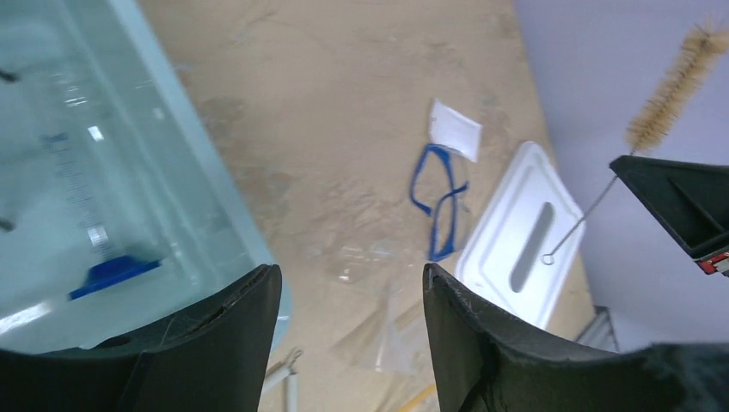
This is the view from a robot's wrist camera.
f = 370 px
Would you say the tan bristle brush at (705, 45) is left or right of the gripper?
Hmm, right.
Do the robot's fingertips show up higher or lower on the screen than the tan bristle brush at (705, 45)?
In the image, the robot's fingertips appear lower than the tan bristle brush at (705, 45).
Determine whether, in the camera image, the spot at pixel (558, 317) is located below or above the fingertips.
In the camera image, the spot at pixel (558, 317) is below the fingertips.
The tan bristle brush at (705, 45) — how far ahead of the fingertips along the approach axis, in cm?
17.2 cm ahead.
